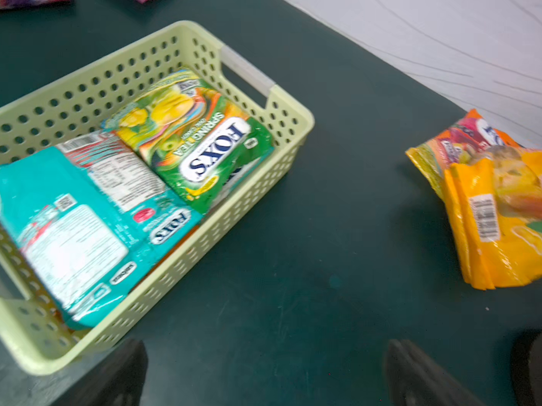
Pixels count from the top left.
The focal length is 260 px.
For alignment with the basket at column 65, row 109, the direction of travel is left.
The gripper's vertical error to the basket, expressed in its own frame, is 5 cm up.
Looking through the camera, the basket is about 27 cm away.
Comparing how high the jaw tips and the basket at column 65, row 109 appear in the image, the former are lower.
